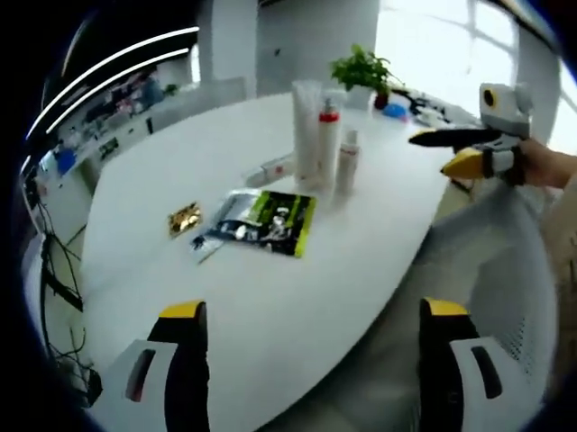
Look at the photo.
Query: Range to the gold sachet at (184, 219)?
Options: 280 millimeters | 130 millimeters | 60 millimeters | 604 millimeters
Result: 280 millimeters
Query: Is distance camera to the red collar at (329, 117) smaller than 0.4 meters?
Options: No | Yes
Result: Yes
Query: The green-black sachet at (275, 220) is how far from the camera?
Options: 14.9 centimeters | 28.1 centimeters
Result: 28.1 centimeters
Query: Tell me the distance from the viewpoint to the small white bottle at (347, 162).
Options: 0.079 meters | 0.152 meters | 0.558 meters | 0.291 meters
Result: 0.291 meters
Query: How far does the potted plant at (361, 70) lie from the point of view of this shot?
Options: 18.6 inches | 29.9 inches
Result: 29.9 inches
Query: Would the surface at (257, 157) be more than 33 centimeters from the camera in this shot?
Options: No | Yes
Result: Yes
